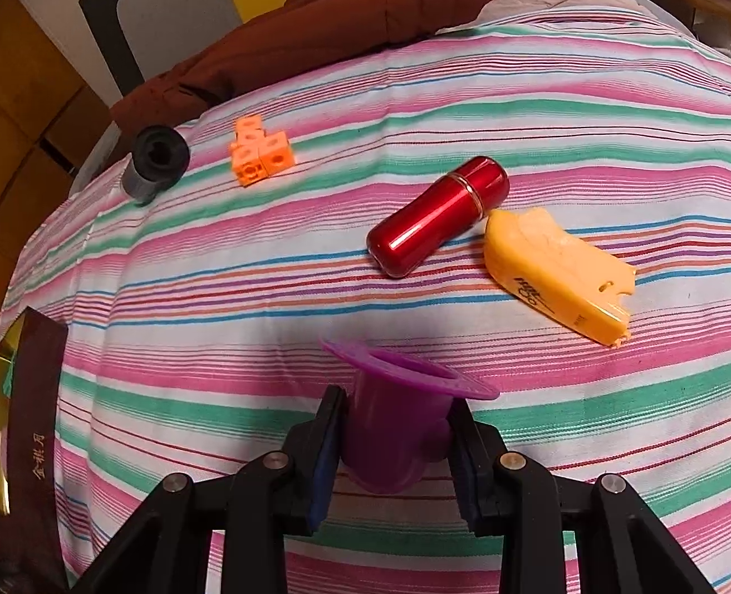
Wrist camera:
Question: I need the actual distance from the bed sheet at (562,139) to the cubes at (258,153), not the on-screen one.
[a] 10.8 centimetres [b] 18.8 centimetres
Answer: [b]

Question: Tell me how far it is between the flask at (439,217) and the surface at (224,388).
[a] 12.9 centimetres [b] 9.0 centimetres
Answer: [a]

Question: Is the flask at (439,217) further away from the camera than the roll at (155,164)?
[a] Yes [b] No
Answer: [b]

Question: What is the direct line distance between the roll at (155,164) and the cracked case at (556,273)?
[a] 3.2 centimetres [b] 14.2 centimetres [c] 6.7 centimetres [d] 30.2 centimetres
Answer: [d]

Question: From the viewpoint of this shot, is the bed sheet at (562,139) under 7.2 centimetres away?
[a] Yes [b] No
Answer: [b]

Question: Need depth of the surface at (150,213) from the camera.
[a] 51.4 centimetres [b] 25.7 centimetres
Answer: [b]

